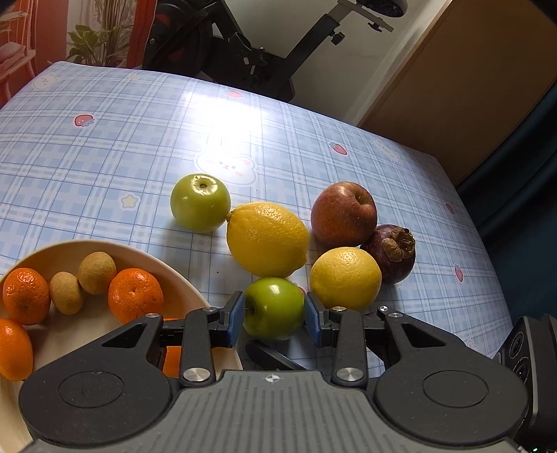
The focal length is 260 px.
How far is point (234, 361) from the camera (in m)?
0.136
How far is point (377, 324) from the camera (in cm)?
9.5
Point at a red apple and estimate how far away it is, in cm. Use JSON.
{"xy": [343, 213], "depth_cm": 21.4}
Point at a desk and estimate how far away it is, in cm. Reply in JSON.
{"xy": [104, 167], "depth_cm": 20.7}
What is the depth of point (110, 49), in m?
0.582
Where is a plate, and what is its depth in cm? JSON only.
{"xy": [181, 289], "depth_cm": 15.8}
